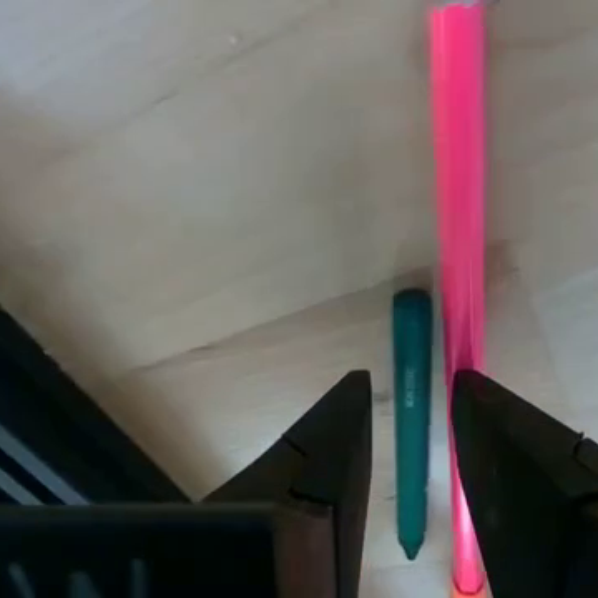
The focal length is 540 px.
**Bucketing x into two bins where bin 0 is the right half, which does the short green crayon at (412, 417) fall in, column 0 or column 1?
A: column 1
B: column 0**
B

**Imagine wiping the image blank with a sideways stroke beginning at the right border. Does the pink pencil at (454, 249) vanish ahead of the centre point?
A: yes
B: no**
A

